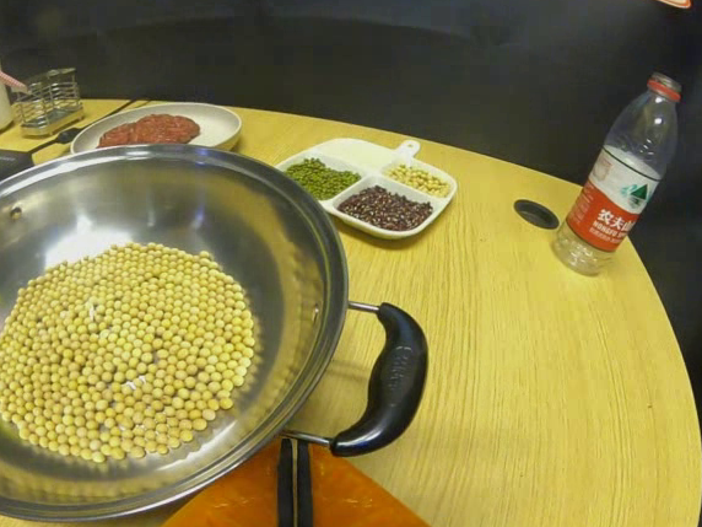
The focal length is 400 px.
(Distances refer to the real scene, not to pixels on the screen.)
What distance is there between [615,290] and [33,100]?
2.646ft

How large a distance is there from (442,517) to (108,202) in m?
0.315

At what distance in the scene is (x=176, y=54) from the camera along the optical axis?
54.9cm

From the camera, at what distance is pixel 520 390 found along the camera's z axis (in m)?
0.230

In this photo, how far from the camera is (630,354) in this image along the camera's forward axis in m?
0.267

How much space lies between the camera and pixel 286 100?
1.900 ft

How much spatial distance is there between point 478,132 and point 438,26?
0.188 metres

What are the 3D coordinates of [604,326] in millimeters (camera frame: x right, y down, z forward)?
(224, 58, 291)

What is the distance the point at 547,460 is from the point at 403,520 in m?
0.155

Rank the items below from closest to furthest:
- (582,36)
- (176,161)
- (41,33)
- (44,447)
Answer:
(44,447) → (176,161) → (582,36) → (41,33)

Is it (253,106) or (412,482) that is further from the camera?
(253,106)

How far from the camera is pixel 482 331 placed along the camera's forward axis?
26.9 centimetres

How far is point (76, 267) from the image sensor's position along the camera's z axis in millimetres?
229

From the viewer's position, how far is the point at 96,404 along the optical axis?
0.530 ft

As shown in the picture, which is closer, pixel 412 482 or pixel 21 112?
pixel 412 482

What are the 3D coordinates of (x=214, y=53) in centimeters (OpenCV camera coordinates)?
(-21.1, -40.0, 54.1)

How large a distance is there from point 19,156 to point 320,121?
0.419 meters

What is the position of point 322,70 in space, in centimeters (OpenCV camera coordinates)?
(-3.4, -33.3, 53.7)

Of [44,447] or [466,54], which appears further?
[466,54]

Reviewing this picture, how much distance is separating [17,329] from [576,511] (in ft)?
1.198

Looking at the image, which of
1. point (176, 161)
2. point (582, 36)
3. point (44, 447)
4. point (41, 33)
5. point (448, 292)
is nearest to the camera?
point (44, 447)

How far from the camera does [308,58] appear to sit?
20.70 inches

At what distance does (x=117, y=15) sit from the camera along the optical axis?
49.8 centimetres
